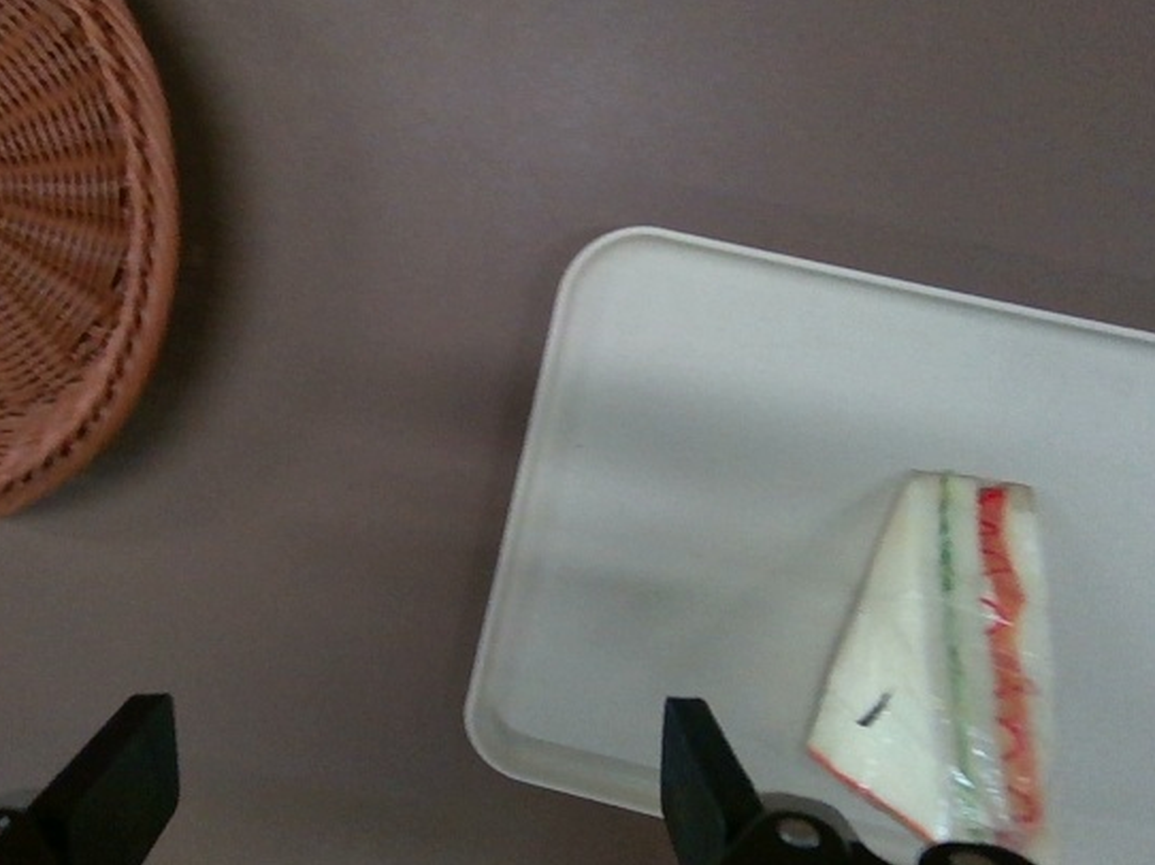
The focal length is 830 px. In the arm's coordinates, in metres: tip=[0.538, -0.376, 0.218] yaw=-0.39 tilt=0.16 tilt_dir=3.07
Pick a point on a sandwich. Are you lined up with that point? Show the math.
Sandwich: pixel (947, 665)
Where the gripper would land: (529, 455)
Error right in the image ≈ 0.186 m
Error up in the image ≈ -0.091 m
Image right, in the arm's axes = (cos(yaw), sin(yaw)) = (cos(-0.39), sin(-0.39)) = (0.925, -0.380)
Image up, in the arm's axes = (-sin(yaw), cos(yaw)) = (0.380, 0.925)
Move = error right * image right + error up * image up = 0.186 * (0.925, -0.380) + (-0.091) * (0.380, 0.925) = (0.137, -0.155) m
Target = tip + move = (0.538, -0.376) + (0.137, -0.155) = (0.675, -0.531) m
Length of the move = sqrt(0.137^2 + (-0.155)^2) = 0.207 m
Lined up (within 0.02 m)? 0.207 >= 0.02, so no
